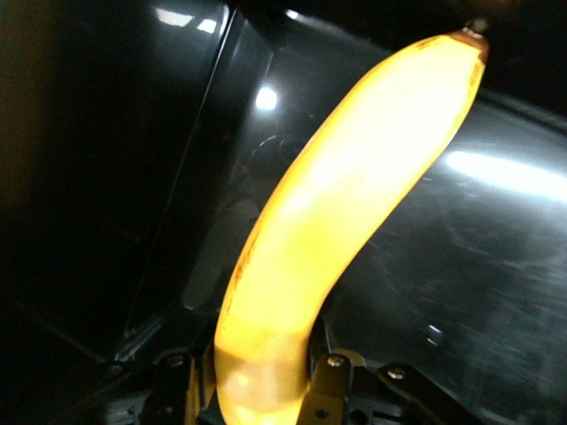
> In terms of distance to the camera, which is greater: the spot at (81, 82) or the spot at (205, 104)?
the spot at (205, 104)
> From where the camera stands, is the banana at (354, 222) or the glossy box floor at (496, 293) closer?
the banana
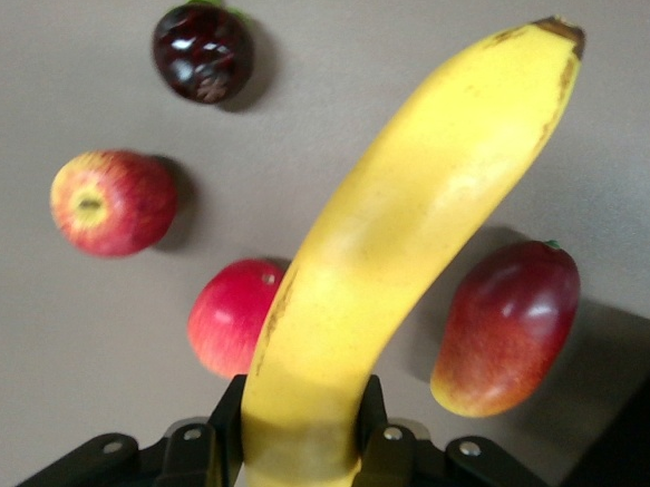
> From where the camera stands, is the dark plum at (204, 51) or the spot at (415, 388) closer?
the dark plum at (204, 51)
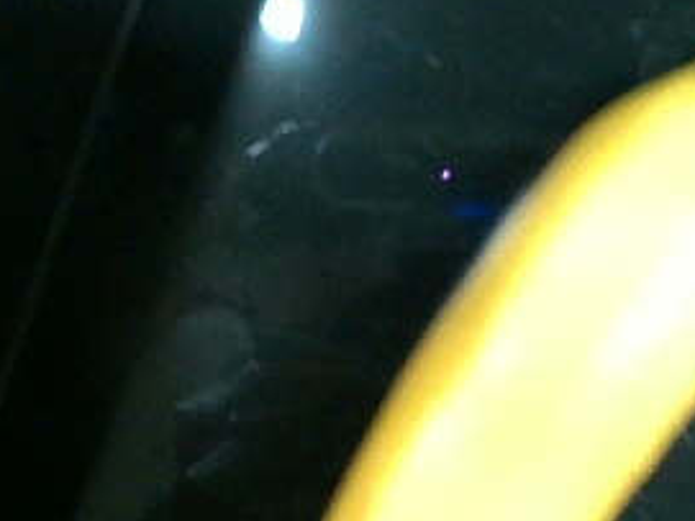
> From where the camera stands, is the spot at (429, 273) or the spot at (383, 501) closer?
the spot at (383, 501)
